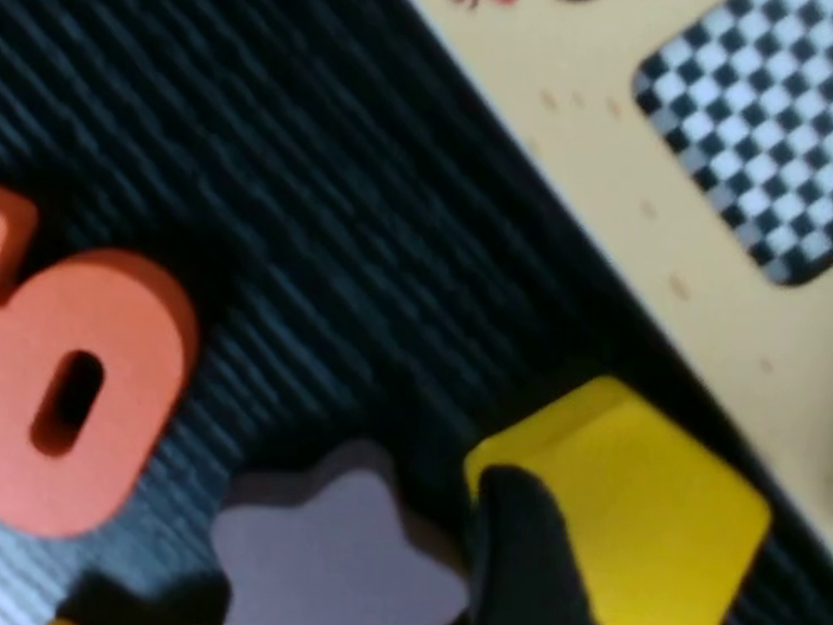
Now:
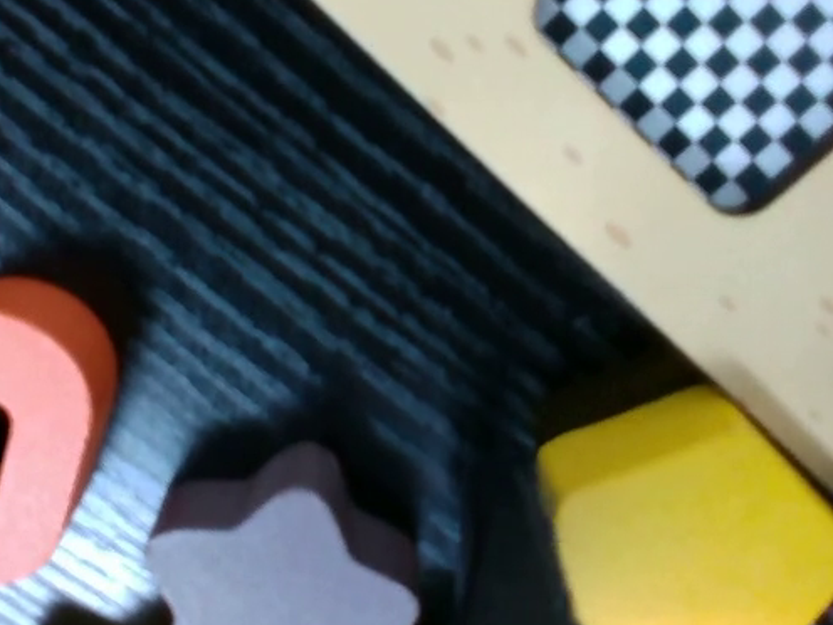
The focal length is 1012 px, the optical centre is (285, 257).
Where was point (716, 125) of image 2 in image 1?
[770, 206]
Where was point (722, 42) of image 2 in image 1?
[784, 137]
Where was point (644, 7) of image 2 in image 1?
[722, 96]
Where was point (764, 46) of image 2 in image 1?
[819, 145]
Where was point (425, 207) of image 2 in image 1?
[505, 242]
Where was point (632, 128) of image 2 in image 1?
[701, 196]
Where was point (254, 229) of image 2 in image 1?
[348, 239]
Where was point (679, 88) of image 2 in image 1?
[743, 169]
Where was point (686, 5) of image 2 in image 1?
[757, 100]
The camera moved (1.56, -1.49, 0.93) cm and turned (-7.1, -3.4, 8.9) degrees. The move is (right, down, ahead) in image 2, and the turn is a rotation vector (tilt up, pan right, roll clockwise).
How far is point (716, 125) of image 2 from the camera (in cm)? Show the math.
In image 1: (770, 206)
Lens distortion: small
Corrected for the turn = (770, 206) rotated by (7.1, 3.4, -8.9) degrees = (832, -8)
Disparity in y = -8 - 125 = -133 px
Pixels from centre = -8 - 257 = -265 px
Depth = (focal length * move down - pixels from centre * move ahead) / disparity = (1012 * (-1.49) - (-265) * 0.93) / (-133) = (-1507.88 - (-246.45)) / (-133) = -1261.43 / (-133) = 9.5 cm
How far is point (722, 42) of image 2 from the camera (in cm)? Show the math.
In image 1: (784, 137)
Lens distortion: small
Corrected for the turn = (784, 137) rotated by (7.1, 3.4, -8.9) degrees = (840, -84)
Disparity in y = -84 - 42 = -126 px
Pixels from centre = -84 - 257 = -341 px
Depth = (focal length * move down - pixels from centre * move ahead) / disparity = (1012 * (-1.49) - (-341) * 0.93) / (-126) = (-1507.88 - (-317.13)) / (-126) = -1190.75 / (-126) = 9.5 cm
